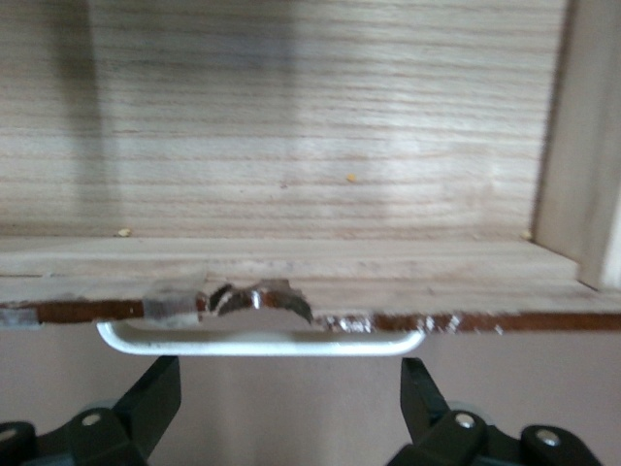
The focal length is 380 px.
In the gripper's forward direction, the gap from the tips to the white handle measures 7 mm.
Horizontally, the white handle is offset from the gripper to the left.
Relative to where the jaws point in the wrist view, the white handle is 15 mm up.
